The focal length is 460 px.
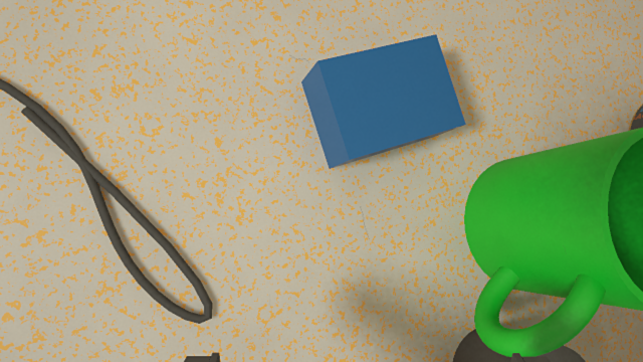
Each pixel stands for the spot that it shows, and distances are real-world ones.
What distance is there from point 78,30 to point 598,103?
26.3 cm

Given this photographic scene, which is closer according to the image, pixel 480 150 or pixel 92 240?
pixel 92 240

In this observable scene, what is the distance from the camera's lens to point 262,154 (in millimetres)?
198

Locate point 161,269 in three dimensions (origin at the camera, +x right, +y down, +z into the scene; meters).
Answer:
(-0.063, 0.035, 0.181)

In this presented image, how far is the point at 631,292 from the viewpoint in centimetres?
15.0

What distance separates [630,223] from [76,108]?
0.795 ft

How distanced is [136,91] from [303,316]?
0.382ft

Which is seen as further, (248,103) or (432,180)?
(432,180)

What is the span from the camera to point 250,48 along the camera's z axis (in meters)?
0.202

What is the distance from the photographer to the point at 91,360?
0.560ft

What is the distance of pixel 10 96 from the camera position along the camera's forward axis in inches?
6.80

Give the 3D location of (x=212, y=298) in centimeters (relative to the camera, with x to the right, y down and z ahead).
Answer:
(-4.4, 4.7, 18.5)

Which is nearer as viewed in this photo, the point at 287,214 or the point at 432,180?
the point at 287,214

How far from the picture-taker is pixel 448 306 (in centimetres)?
21.6

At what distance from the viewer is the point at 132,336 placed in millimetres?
175

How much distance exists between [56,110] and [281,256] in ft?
0.347

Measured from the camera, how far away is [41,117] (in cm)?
17.2
